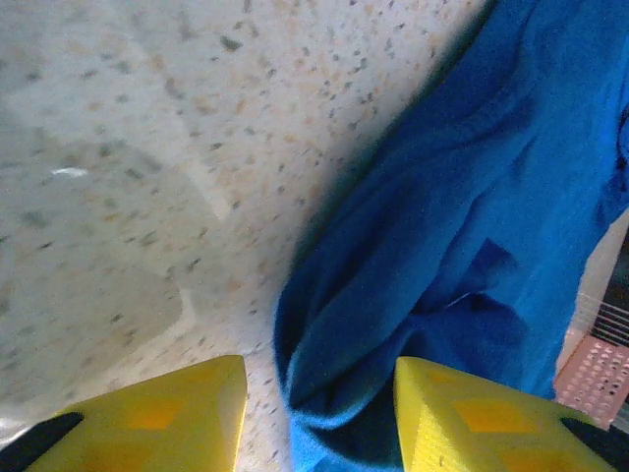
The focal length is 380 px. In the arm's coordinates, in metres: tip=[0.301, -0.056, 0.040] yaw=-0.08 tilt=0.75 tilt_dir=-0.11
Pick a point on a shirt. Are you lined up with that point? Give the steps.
Shirt: at (393, 295)
Where the gripper would land, going straight down: (250, 315)
Error right in the image ≈ 0.031 m
Error up in the image ≈ 0.008 m
Image right, in the arm's axes = (cos(yaw), sin(yaw)) = (cos(-0.08), sin(-0.08)) = (0.997, -0.080)
Image up, in the arm's axes = (-sin(yaw), cos(yaw)) = (0.080, 0.997)
Move = error right × image right + error up × image up = 0.031 × (0.997, -0.080) + 0.008 × (0.080, 0.997) = (0.032, 0.005) m
Target = tip + move = (0.301, -0.056) + (0.032, 0.005) = (0.333, -0.051) m
Distance to move = √(0.032² + 0.005²) = 0.032 m
Lined up (within 0.02 m)? 0.032 ≥ 0.02, so no
